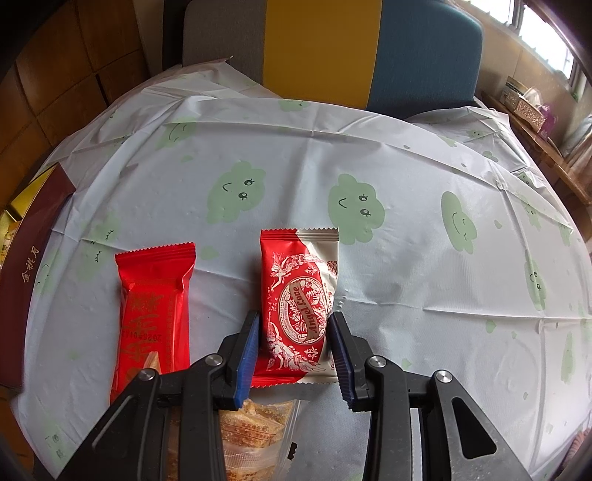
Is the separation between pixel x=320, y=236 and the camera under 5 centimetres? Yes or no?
No.

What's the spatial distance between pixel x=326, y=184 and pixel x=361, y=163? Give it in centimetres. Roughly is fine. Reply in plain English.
In the real scene, pixel x=326, y=184 and pixel x=361, y=163 are separated by 5 centimetres, point to point.

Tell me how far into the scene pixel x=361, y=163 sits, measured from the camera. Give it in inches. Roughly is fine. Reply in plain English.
The z-distance from the camera to pixel x=361, y=163 is 7 inches.

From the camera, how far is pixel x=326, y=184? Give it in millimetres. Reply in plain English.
The estimated depth of pixel x=326, y=184 from the camera is 174 millimetres.

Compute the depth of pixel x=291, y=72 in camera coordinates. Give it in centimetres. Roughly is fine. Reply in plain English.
Pixel x=291, y=72 has a depth from the camera of 58 centimetres.

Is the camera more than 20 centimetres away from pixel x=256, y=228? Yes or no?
No.

